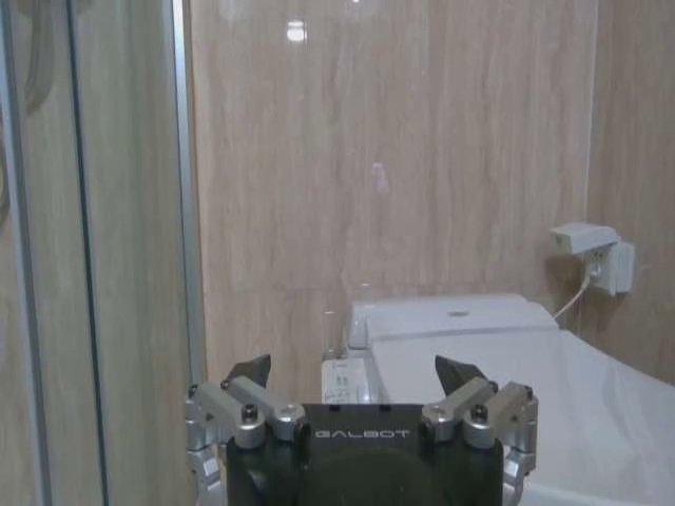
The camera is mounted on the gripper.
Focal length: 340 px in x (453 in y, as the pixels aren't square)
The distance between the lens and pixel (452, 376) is 187 mm.
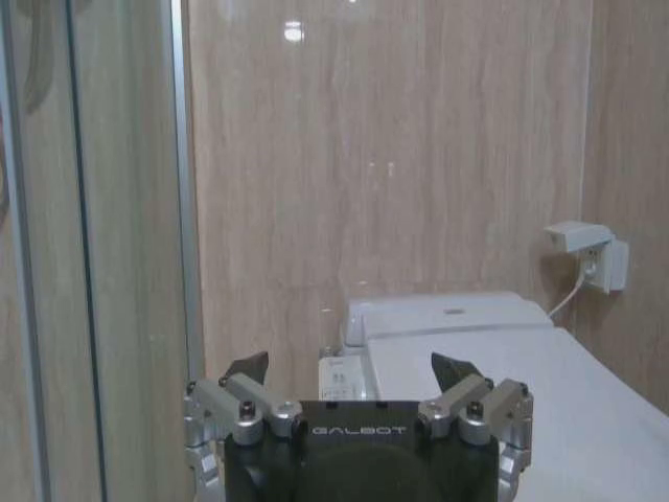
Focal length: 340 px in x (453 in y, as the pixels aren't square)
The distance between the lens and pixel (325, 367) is 696 mm.
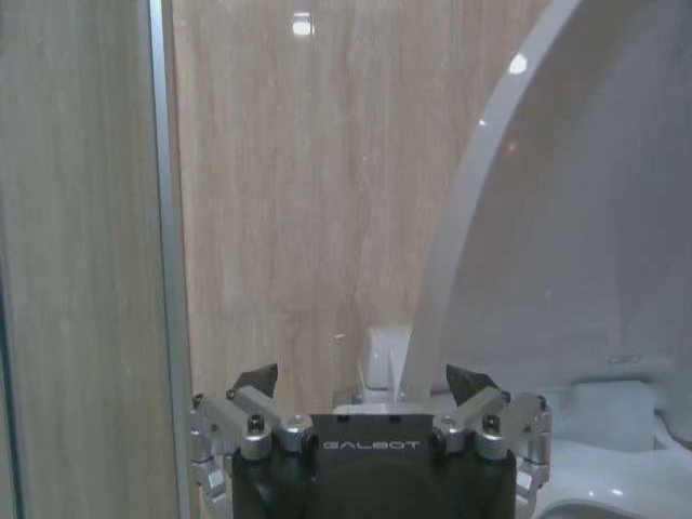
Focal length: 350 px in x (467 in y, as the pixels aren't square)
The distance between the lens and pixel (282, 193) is 765 mm.
